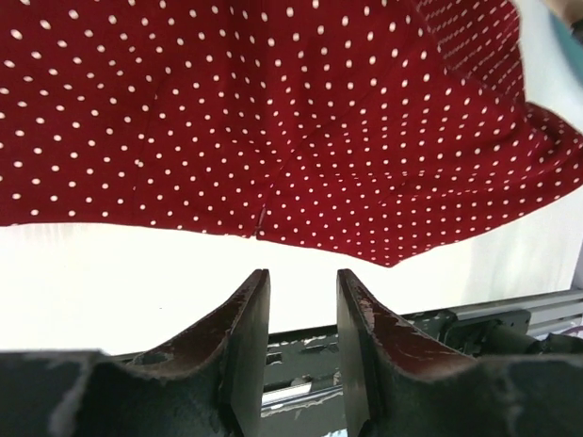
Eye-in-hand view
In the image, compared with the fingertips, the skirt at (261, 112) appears higher.
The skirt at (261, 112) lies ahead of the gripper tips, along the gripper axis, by 15.2 cm.
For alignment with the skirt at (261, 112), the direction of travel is left.
